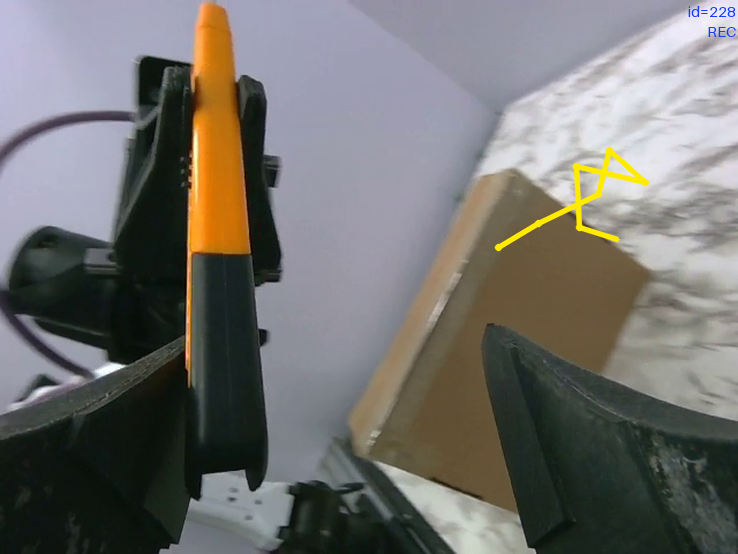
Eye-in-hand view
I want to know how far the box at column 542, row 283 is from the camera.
Around 386 millimeters.
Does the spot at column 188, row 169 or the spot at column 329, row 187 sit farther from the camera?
The spot at column 329, row 187 is the more distant one.
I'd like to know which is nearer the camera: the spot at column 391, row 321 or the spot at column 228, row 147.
The spot at column 228, row 147 is nearer.
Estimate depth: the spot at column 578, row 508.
Roughly 81 millimeters from the viewpoint.
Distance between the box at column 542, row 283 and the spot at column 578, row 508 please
My estimate is 326 millimeters.
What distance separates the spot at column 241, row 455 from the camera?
Somewhere near 93 millimeters.
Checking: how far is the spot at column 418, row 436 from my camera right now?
It's about 365 millimeters away.
